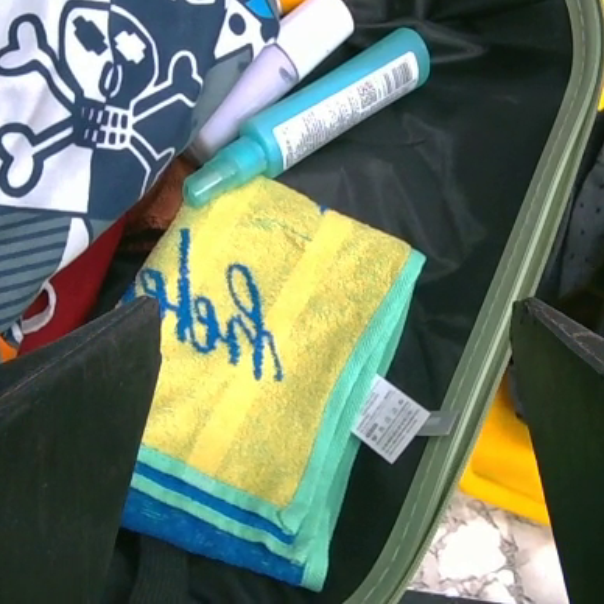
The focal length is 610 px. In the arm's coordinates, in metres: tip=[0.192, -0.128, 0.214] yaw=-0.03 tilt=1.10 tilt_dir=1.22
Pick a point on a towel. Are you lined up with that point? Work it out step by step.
Towel: at (273, 326)
Spot straight below the gripper: (174, 318)
Offset right in the picture ≈ 0.048 m
Offset up in the picture ≈ -0.004 m
Picture right, in the arm's axes = (cos(yaw), sin(yaw)) = (cos(-0.03), sin(-0.03)) = (1.000, -0.030)
Picture up, in the arm's axes = (-sin(yaw), cos(yaw)) = (0.030, 1.000)
Move = offset right * picture right + offset up * picture up = 0.048 * (1.000, -0.030) + (-0.004) * (0.030, 1.000) = (0.048, -0.005) m
New position = tip + move = (0.192, -0.128) + (0.048, -0.005) = (0.240, -0.133) m
Length of the move = sqrt(0.048^2 + (-0.005)^2) = 0.048 m
Lined up (within 0.02 m)? 0.048 >= 0.02, so no
